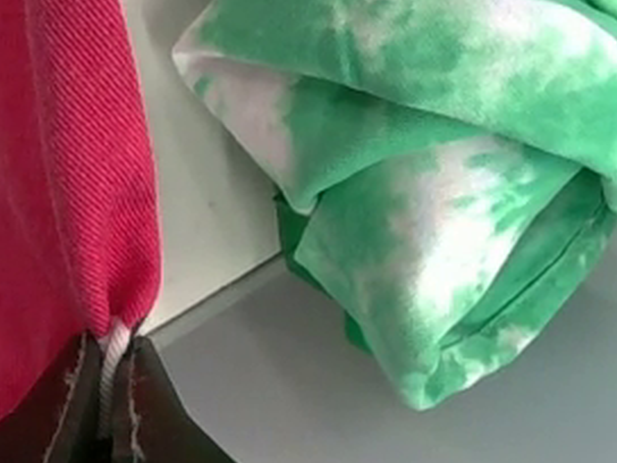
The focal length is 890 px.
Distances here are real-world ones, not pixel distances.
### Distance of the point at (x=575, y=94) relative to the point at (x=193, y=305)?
0.193m.

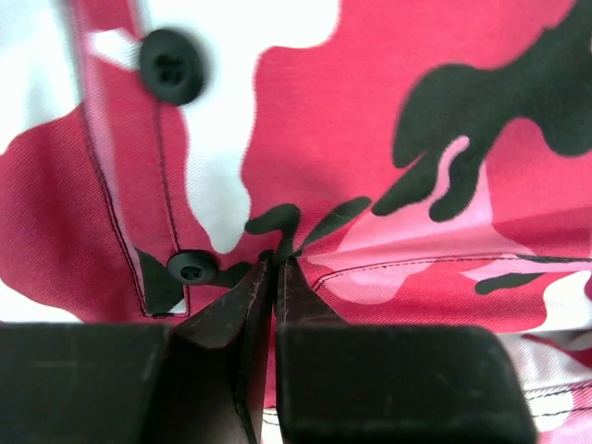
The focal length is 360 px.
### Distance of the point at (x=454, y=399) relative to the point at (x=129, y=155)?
0.118m.

